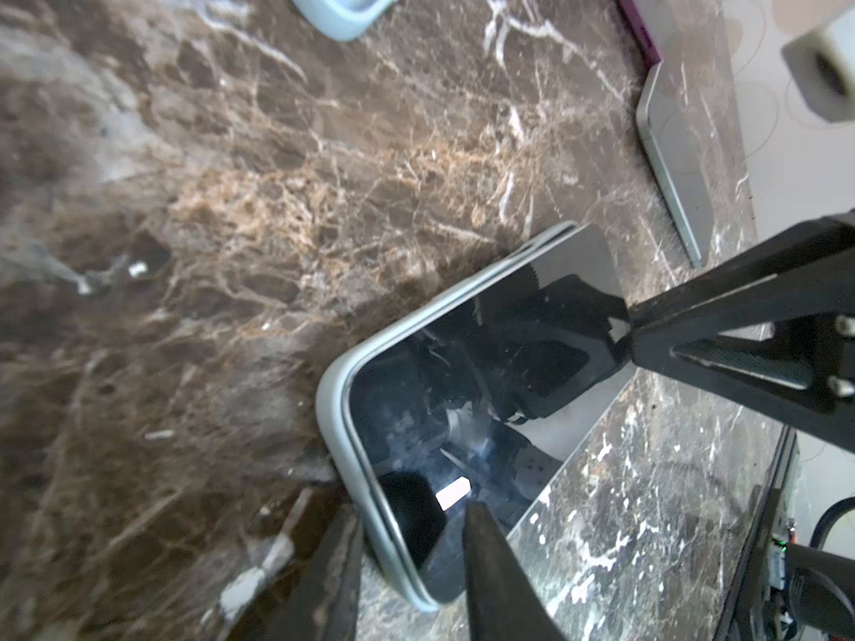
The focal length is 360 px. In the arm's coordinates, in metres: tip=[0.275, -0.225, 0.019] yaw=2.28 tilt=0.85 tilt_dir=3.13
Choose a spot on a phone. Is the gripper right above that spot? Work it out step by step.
Phone: at (468, 399)
Where the gripper would land: (409, 528)
Error right in the image ≈ 0.021 m
Error up in the image ≈ 0.031 m
Image right, in the arm's axes = (cos(yaw), sin(yaw)) = (cos(2.28), sin(2.28)) = (-0.651, 0.759)
Image up, in the arm's axes = (-sin(yaw), cos(yaw)) = (-0.759, -0.651)
Move = error right × image right + error up × image up = 0.021 × (-0.651, 0.759) + 0.031 × (-0.759, -0.651) = (-0.037, -0.004) m
New position = tip + move = (0.275, -0.225) + (-0.037, -0.004) = (0.238, -0.229) m
Length of the move = √((-0.037)² + (-0.004)²) = 0.037 m
Lined up (within 0.02 m)? 0.037 ≥ 0.02, so no
